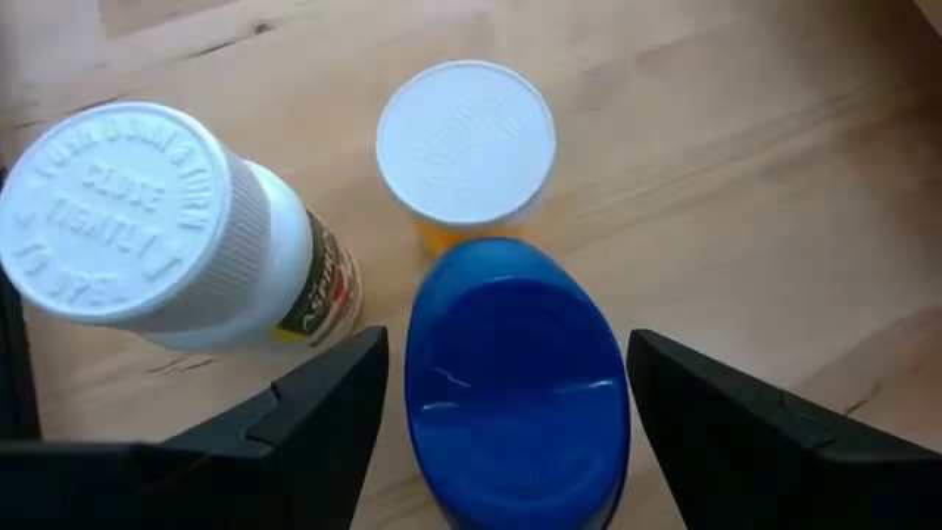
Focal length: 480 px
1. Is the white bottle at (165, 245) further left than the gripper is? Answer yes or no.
Yes
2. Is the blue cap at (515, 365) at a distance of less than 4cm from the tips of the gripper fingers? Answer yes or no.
Yes
